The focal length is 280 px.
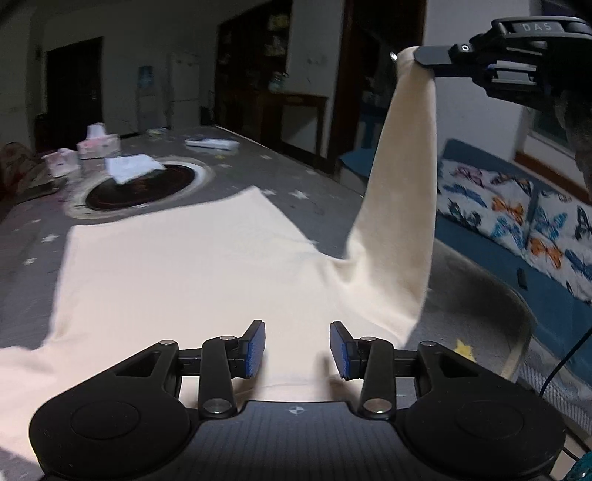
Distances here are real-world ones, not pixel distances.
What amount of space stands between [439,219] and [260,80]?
3.205 metres

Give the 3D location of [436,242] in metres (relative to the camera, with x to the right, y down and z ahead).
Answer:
(0.198, -0.026, 0.357)

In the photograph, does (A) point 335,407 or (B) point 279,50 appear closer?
(A) point 335,407

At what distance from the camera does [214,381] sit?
0.230 feet

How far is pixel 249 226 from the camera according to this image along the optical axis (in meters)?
0.324

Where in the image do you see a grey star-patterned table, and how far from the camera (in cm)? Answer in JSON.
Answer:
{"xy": [296, 167], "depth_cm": 56.3}

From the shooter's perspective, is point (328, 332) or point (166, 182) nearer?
point (328, 332)

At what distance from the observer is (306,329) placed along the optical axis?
206mm

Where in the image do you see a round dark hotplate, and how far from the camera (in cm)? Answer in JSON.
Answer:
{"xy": [144, 185], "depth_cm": 45.4}

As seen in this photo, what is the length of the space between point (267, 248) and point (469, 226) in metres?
1.211

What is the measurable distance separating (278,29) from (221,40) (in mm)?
1804

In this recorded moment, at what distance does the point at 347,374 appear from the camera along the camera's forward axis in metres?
0.097

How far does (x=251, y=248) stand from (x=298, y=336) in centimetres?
12.5

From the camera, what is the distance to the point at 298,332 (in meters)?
0.203

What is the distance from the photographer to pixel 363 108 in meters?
2.672

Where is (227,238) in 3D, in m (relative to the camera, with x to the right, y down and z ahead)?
(-0.079, -0.025, 0.303)

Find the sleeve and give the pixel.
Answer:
[400, 185]

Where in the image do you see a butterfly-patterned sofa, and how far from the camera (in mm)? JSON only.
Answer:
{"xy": [518, 222], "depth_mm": 1043}

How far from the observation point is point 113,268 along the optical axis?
0.238m

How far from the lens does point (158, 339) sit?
0.590 feet

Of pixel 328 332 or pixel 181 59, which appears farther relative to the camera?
pixel 181 59

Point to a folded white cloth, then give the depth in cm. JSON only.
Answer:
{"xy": [130, 167], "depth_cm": 52.1}
